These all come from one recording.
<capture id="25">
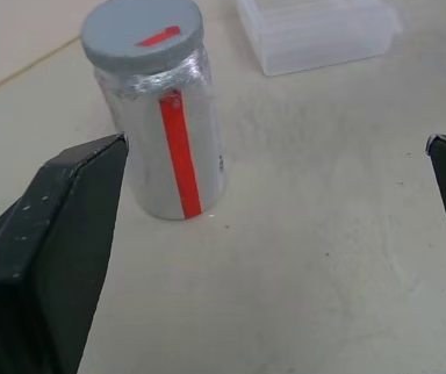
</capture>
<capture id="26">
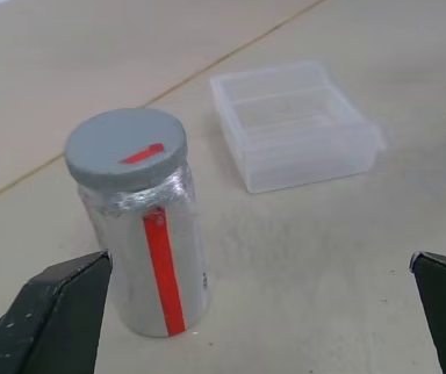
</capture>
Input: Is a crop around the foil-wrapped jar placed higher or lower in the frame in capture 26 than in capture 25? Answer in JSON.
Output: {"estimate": "lower"}
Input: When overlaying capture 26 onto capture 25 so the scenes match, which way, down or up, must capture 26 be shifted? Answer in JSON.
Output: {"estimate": "up"}
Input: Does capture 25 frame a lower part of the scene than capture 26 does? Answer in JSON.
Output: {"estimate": "yes"}
